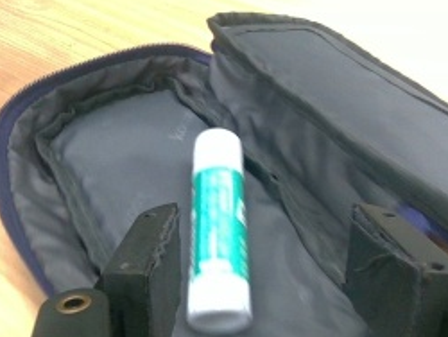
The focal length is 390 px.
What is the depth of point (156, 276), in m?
0.074
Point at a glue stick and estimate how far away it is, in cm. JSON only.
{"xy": [217, 276], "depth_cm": 15.2}
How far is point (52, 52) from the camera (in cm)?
31.2
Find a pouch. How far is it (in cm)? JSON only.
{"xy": [355, 138], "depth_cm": 16.7}
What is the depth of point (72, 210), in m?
0.197
